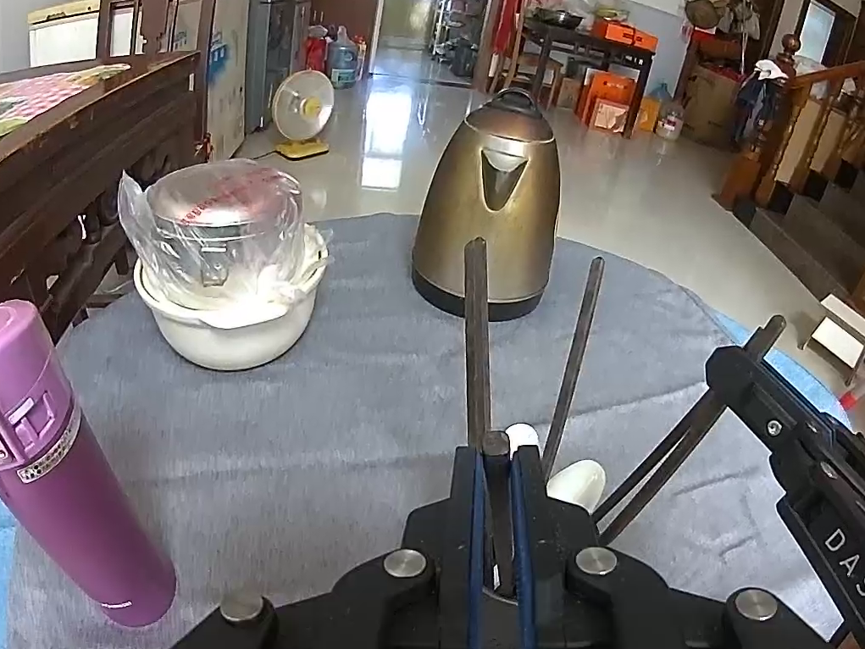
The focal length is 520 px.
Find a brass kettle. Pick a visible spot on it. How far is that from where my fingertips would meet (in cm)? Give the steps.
Where the fingertips would meet: pixel (486, 463), depth ≈ 13.1 cm
Brass kettle: pixel (496, 180), depth ≈ 47.9 cm
Forward = object depth - fingertip depth = 47.9 - 13.1 = 34.8 cm
Right of the fingertips ≈ 0.9 cm
Down from the fingertips ≈ -17.4 cm
Total distance = √(forward² + right² + down²) = √(34.8² + 0.9² + (-17.4)²) = 38.9 cm
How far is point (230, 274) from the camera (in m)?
0.37
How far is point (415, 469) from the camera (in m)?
0.39
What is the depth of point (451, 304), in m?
0.56
